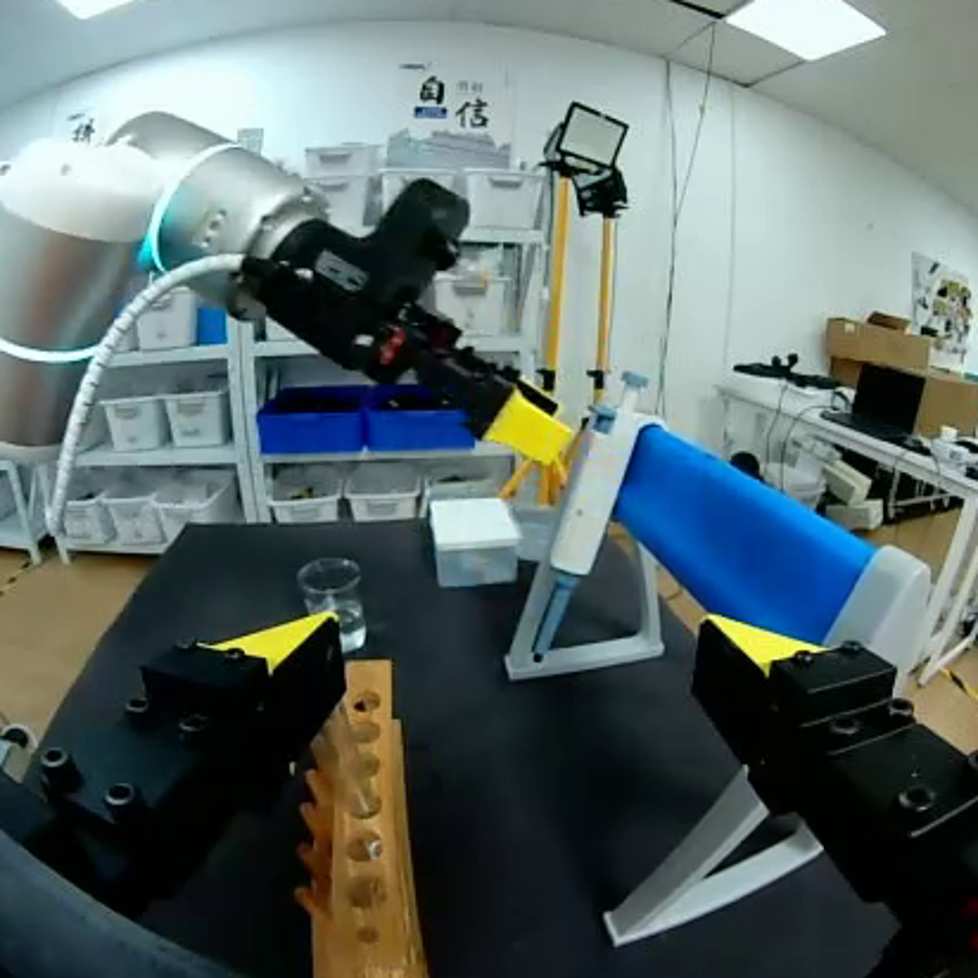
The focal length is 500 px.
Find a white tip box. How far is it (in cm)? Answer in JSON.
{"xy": [475, 537], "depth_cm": 60.5}
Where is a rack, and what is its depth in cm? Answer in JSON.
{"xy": [359, 843], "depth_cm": 19.5}
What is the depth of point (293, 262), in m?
0.242
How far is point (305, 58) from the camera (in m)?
1.754
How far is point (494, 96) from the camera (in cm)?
204.9
